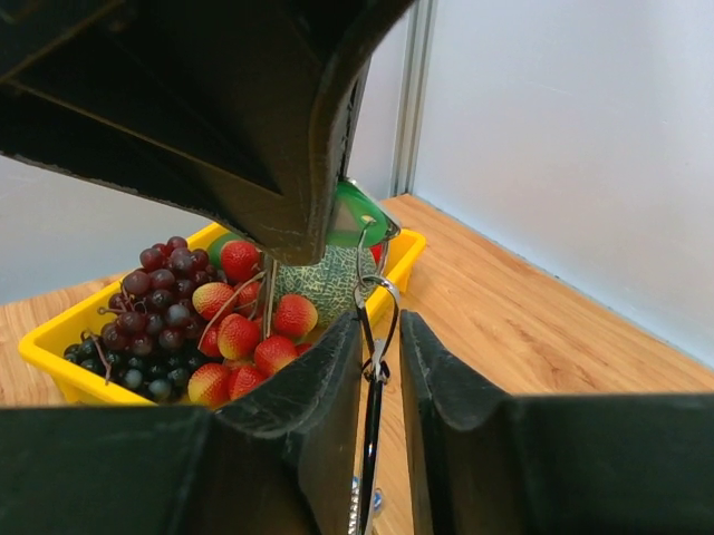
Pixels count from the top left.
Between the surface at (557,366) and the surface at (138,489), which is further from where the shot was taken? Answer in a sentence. That's the surface at (557,366).
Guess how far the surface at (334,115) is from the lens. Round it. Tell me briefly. Depth: 7 cm.
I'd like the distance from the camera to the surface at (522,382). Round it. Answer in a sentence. It's roughly 49 cm from the lens.
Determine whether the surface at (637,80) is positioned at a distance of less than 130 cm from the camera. yes
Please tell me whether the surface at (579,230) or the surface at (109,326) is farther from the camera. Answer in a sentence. The surface at (579,230) is further away.
